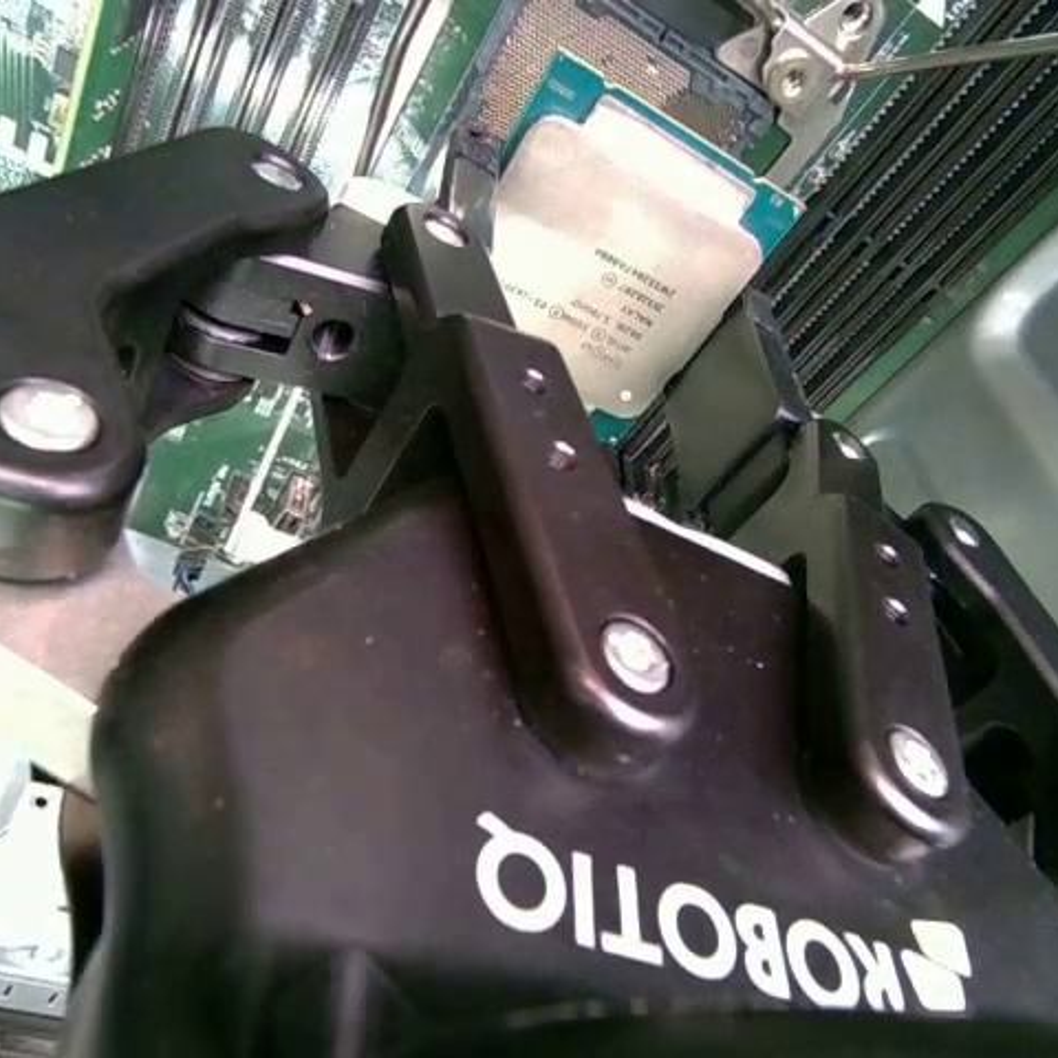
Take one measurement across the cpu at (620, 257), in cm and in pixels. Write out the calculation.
Physical span ~ 4.1 cm
Edges: (505, 168), (712, 328)
Span in pixels = sqrt((712 - 505)**2 + (328 - 168)**2) = 262 px
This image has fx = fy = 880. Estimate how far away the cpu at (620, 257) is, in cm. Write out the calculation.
Distance = focal length * physical span / span in pixels = 880 * 4.1 / 262 = 13.8 cm
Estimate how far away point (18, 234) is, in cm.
7.0
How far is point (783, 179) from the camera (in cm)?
16.8
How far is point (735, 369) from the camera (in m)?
0.131
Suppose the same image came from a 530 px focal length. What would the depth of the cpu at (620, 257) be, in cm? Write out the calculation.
Distance = focal length * physical span / span in pixels = 530 * 4.1 / 262 = 8.3 cm
